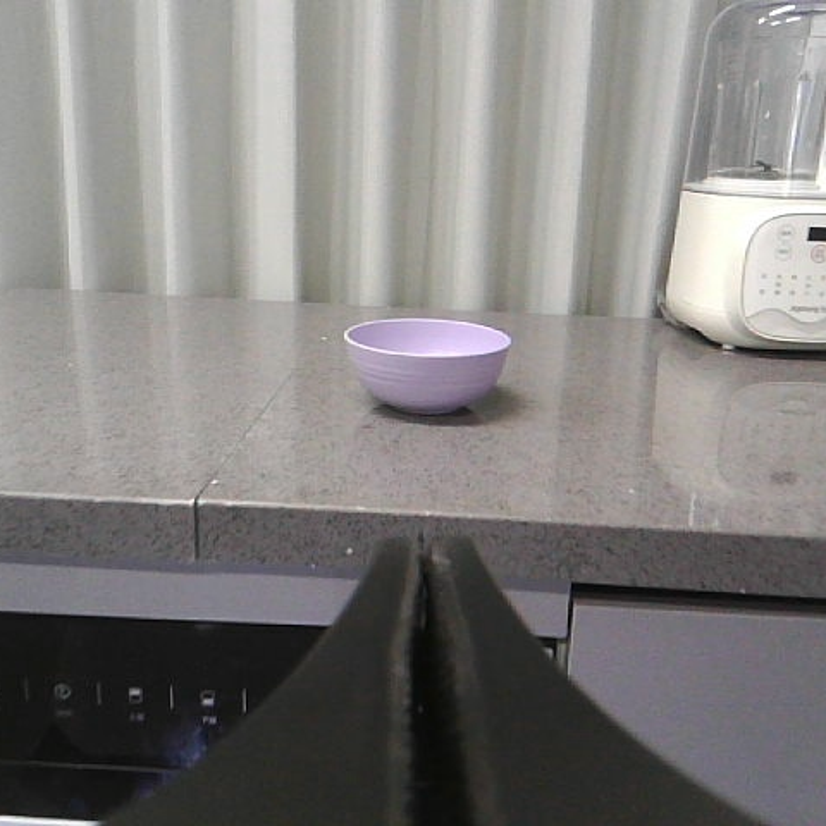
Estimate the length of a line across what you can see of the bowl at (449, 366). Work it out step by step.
Physical size ≈ 11.4 cm
Opposite edges: (355, 366), (503, 366)
Apparent size = 503 − 355 = 148 px
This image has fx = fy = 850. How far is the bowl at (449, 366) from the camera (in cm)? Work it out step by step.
Depth = focal length × physical size / apparent size = 850 × 11.4 / 148 = 65.5 cm
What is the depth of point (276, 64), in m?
1.035
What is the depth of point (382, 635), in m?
0.090
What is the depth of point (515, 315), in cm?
109.1
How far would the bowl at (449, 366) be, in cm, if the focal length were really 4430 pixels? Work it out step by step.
Depth = focal length × physical size / apparent size = 4430 × 11.4 / 148 = 341.2 cm
